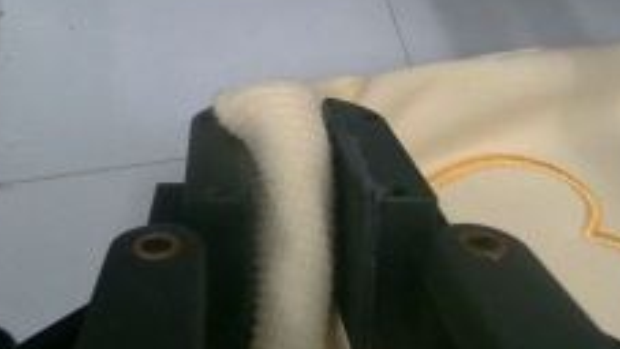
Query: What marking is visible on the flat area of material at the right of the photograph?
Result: A curved golden-yellow embroidered line.
Query: Please tell me whether point <83, 298> or point <421, 304> is farther from the camera.
Result: point <83, 298>
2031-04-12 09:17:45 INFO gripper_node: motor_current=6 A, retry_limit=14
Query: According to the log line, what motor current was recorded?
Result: The recorded motor current was 6 A.
Query: distance from camera to point <320, 222> (cm)? Leave out the unit.
Result: 9.1
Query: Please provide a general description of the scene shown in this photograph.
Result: A dark two-jawed gripper holds a fold of soft, cream-coloured fabric between its jaws. The remainder of the fabric extends to the right across a pale surface and bears a curved golden-yellow line of stitching. Thin dark lines cross the pale surface in the background.
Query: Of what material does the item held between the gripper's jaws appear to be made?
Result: Soft, fuzzy fabric.
Query: Which sits closer to the camera, point <269, 36> or point <225, 192>, in this frame?
Result: point <225, 192>
